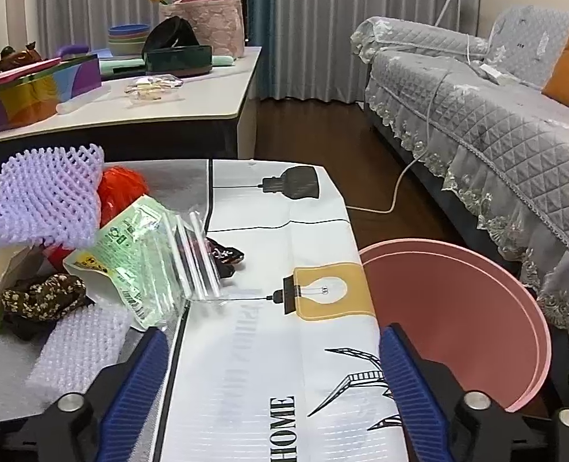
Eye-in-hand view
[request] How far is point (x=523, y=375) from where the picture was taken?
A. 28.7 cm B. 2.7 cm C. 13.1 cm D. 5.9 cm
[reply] A.
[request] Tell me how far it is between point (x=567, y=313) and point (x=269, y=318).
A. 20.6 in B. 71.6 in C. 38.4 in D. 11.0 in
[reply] A.
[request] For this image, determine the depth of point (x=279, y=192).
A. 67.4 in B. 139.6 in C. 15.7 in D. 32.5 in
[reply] C.
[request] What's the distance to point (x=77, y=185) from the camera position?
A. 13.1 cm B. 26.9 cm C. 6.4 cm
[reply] B.
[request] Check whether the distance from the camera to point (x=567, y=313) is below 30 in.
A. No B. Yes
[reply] B.
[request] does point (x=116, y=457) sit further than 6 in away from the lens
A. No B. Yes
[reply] A.
